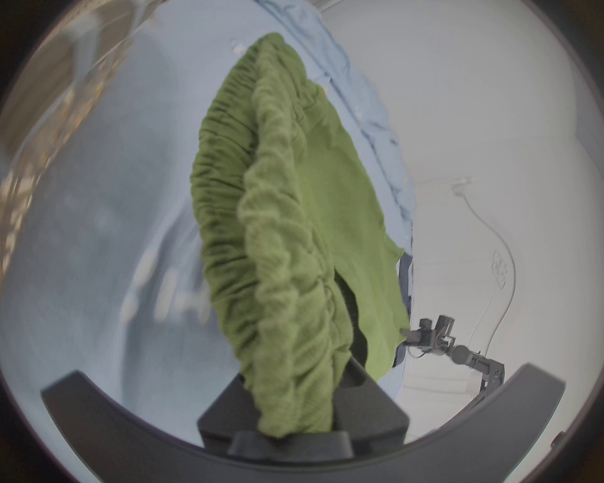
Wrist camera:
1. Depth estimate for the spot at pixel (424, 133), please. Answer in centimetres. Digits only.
111.9
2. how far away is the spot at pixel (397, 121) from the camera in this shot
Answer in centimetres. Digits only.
111.5
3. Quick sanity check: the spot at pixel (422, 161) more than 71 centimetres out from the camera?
yes
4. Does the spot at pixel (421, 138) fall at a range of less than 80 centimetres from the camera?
no
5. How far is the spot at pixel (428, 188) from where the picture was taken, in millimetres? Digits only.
1066
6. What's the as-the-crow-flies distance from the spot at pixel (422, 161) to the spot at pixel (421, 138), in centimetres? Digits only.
23.3
